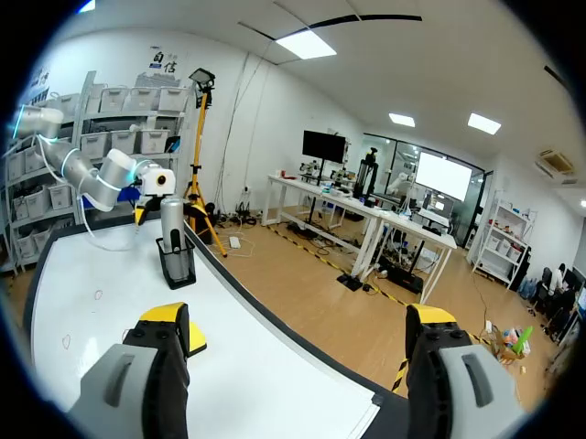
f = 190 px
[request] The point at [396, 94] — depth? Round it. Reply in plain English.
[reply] It's 2.6 m away.
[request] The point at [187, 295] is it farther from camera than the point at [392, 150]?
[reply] Nope
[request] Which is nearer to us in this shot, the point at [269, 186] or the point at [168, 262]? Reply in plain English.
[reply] I'd say the point at [168, 262].
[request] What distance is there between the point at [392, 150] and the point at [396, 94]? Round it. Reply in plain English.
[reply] Around 2.4 m.
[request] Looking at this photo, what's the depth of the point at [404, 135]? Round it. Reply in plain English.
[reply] Its depth is about 4.5 m.
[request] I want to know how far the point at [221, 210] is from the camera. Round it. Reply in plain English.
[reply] It's roughly 2.7 m from the lens.
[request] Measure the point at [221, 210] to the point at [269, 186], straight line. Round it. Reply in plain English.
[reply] approx 0.8 m
